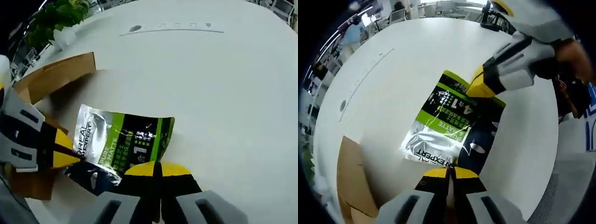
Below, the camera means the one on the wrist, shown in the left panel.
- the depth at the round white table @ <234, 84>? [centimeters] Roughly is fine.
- Approximately 15 centimeters.
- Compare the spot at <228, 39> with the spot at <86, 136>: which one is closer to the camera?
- The spot at <86, 136>.
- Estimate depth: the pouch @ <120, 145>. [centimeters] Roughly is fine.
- Approximately 15 centimeters.
